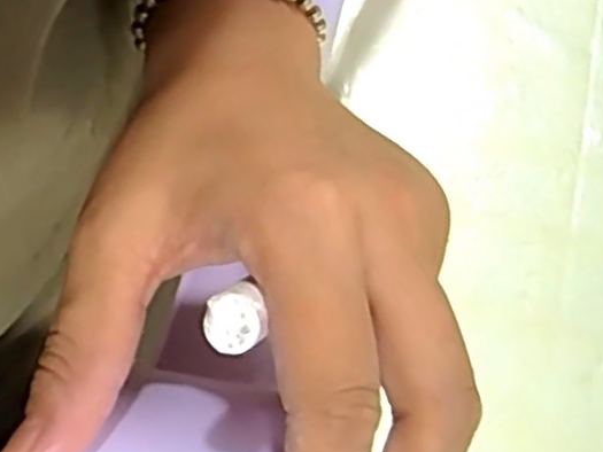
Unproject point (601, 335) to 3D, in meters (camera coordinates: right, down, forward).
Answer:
(0.126, 0.046, 0.329)

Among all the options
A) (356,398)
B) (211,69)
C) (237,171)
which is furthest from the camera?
(211,69)

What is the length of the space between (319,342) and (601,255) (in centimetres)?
23.7

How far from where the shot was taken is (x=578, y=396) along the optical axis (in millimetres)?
321

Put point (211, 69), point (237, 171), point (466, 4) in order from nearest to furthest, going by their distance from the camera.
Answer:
1. point (237, 171)
2. point (211, 69)
3. point (466, 4)

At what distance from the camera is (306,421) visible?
0.476 feet

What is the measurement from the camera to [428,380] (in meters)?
0.16

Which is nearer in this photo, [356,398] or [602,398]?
[356,398]

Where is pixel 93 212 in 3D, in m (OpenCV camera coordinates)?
(-0.046, -0.003, 0.182)

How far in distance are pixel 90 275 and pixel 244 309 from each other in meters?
0.04

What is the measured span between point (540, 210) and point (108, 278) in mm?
237

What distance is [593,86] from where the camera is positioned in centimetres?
38.4

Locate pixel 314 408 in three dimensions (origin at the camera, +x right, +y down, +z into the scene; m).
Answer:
(0.002, 0.033, 0.145)

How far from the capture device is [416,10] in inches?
16.44

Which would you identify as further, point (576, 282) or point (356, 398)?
point (576, 282)

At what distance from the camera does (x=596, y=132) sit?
14.71 inches

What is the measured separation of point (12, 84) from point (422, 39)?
291 millimetres

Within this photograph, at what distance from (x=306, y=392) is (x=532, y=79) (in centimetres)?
29.1

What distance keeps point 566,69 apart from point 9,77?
0.31 metres

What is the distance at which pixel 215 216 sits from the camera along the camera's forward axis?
0.17m

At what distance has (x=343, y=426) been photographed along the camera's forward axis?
0.474 feet

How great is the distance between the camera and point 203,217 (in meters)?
0.17
